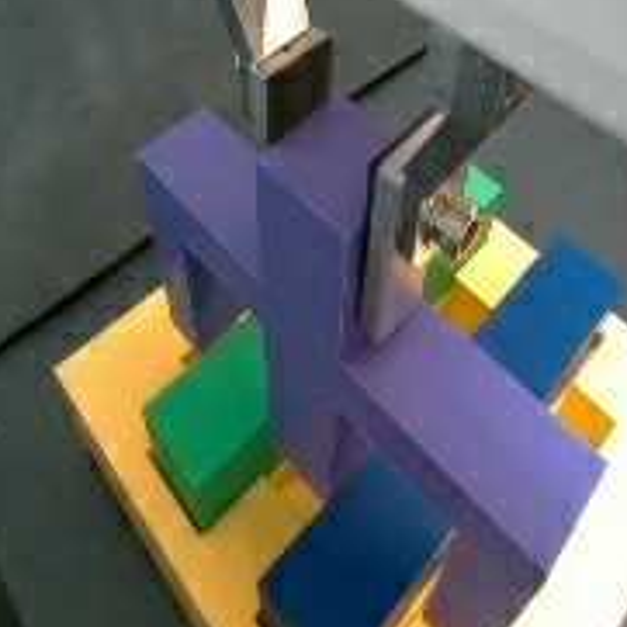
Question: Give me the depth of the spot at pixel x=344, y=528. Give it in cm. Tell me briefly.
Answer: About 19.0cm from the camera.

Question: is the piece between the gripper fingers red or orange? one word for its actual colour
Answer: purple

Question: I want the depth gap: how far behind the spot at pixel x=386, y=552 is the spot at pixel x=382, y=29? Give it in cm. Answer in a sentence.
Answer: The spot at pixel x=382, y=29 is 29.2cm farther back.

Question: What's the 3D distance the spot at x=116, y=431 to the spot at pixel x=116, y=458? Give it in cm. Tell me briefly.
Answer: Estimated: 1.1cm.

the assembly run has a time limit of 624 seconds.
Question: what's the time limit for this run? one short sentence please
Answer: the time limit is 624 seconds.

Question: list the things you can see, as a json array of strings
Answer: ["gripper fingers", "purple block", "green blocks", "blue blocks", "yellow base", "dark surface"]

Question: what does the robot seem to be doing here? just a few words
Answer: placing or lifting a block piece

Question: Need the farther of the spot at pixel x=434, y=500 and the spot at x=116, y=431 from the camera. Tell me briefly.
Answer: the spot at x=116, y=431

